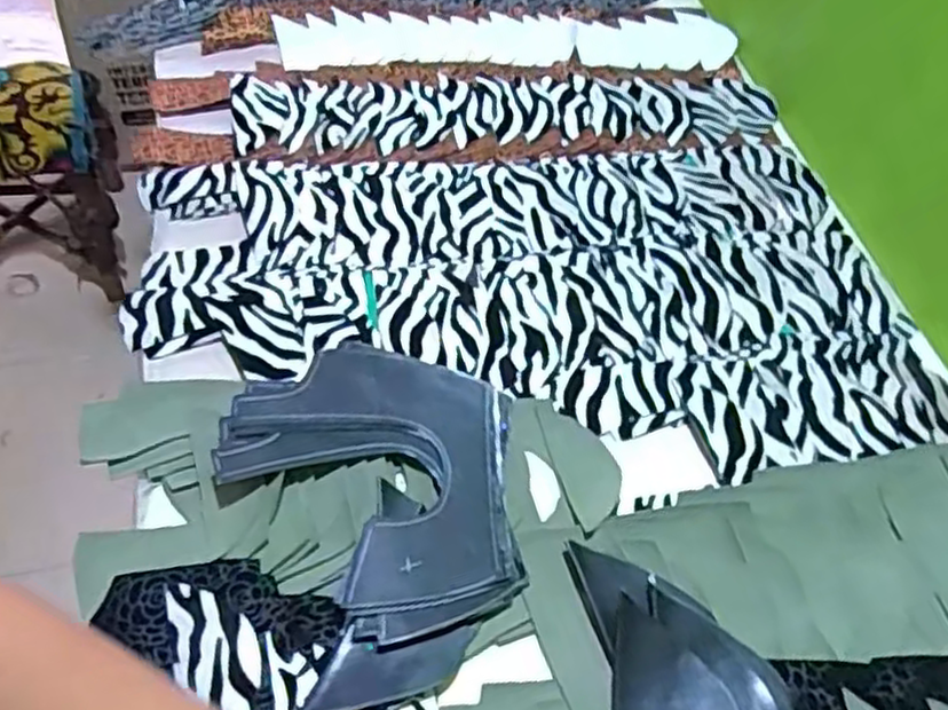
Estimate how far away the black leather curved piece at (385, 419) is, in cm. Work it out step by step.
Edge pixels: (217, 482), (504, 484)
Real span ≈ 18.7 cm
Span in the image = √((504 − 217)² + (484 − 482)²) = 287 px
Focal length ≈ 830 px
Depth = focal length × real span ÷ span in the image = 830 × 18.7 ÷ 287 = 54.1 cm
